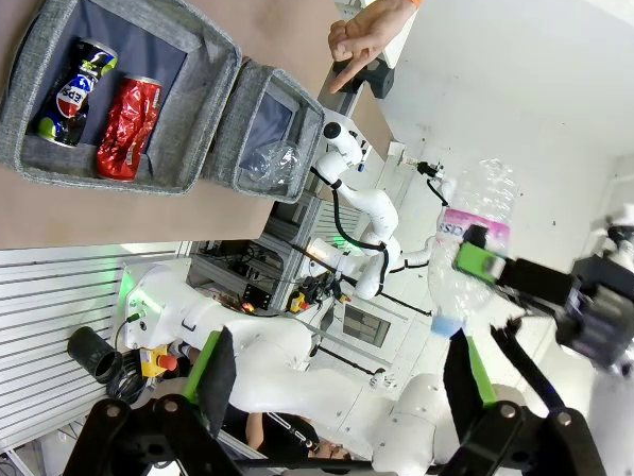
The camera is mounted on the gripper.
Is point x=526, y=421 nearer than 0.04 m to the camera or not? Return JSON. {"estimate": false}
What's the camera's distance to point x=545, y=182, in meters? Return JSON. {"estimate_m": 3.05}
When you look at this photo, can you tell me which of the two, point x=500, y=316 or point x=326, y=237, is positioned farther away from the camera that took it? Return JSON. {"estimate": "point x=500, y=316"}
